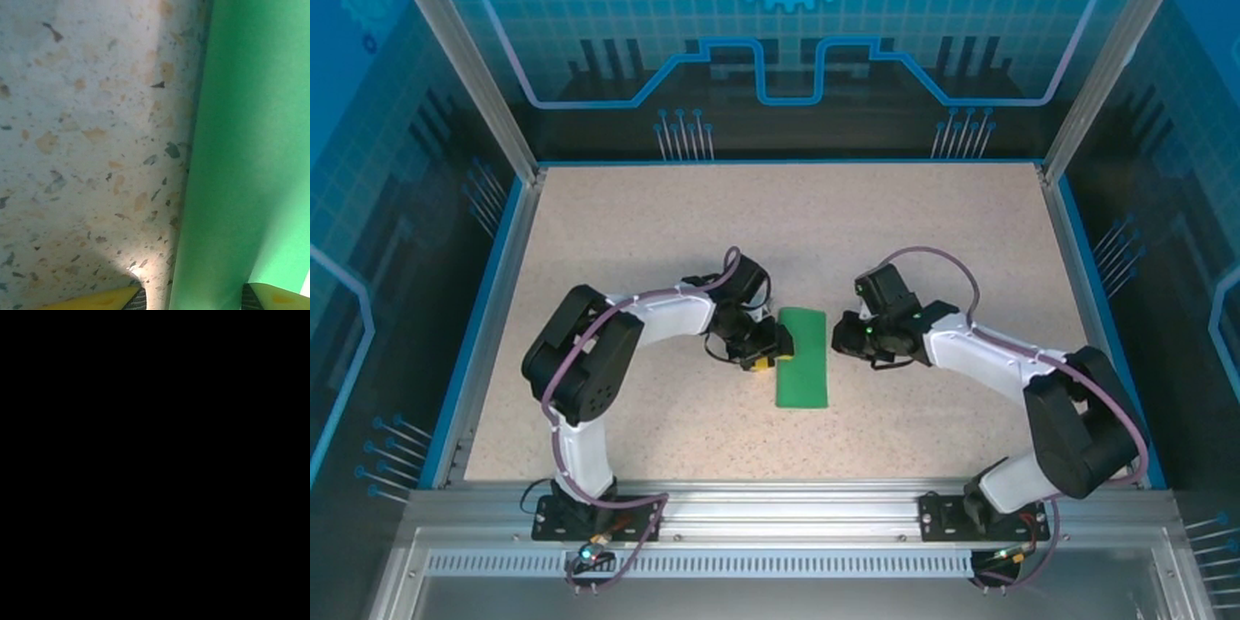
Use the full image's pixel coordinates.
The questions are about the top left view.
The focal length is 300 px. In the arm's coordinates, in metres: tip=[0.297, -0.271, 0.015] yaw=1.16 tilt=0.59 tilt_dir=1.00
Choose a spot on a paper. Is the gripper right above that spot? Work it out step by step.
Paper: pixel (279, 139)
Going straight down, the gripper lands at: (189, 296)
Offset right in the picture ≈ 0.021 m
Offset up in the picture ≈ 0.049 m
Picture right, in the arm's axes = (cos(yaw), sin(yaw)) = (cos(1.16), sin(1.16)) = (0.399, 0.917)
Picture up, in the arm's axes = (-sin(yaw), cos(yaw)) = (-0.917, 0.399)
Move = offset right × picture right + offset up × picture up = 0.021 × (0.399, 0.917) + 0.049 × (-0.917, 0.399) = (-0.037, 0.039) m
Goal = tip + move = (0.297, -0.271) + (-0.037, 0.039) = (0.260, -0.232) m
Length of the move = √((-0.037)² + 0.039²) = 0.054 m
Lined up (within 0.02 m)? 0.054 ≥ 0.02, so no
